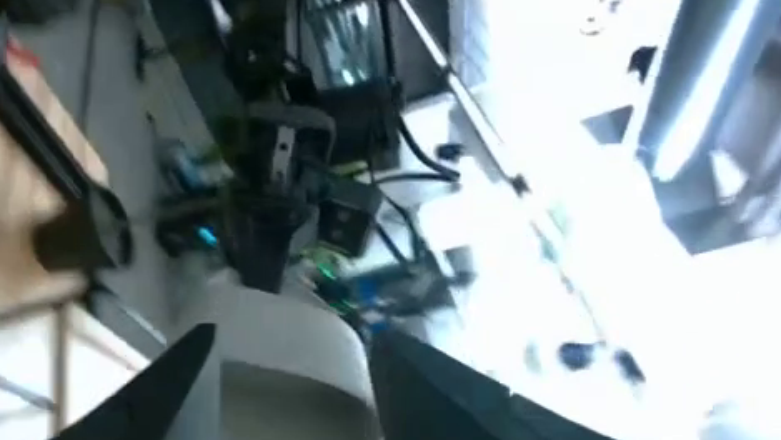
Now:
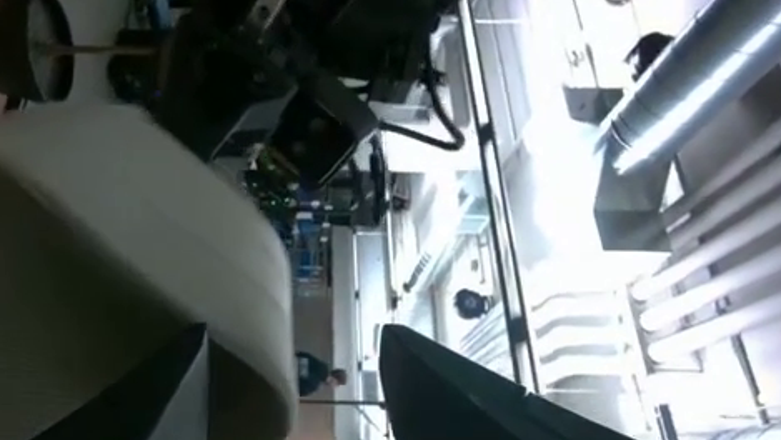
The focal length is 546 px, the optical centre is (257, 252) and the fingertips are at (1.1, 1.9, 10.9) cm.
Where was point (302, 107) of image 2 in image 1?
[327, 209]
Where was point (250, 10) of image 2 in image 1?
[270, 176]
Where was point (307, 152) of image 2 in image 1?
[343, 234]
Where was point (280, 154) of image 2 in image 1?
[325, 241]
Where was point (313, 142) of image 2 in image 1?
[346, 227]
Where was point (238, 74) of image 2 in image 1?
[279, 217]
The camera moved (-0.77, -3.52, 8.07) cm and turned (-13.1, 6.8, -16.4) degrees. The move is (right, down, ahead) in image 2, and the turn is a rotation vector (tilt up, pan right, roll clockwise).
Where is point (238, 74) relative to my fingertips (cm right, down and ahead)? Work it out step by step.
Same point in image 1: (279, 217)
Lens distortion: too large to triangulate
Depth by eye ≈ 24.0 cm
Right of the camera = (x − centre x) × depth ÷ focal length = (238 − 257) × 24.0 ÷ 546 = -0.8 cm
Down from the camera = (y − centre y) × depth ÷ focal length = (74 − 252) × 24.0 ÷ 546 = -7.8 cm
Offset = (right, down, depth) − fingertips = (-0.8, -7.8, 24.0) − (1.1, 1.9, 10.9) = (-1.9, -9.7, 13.1) cm
Between the fingers? no
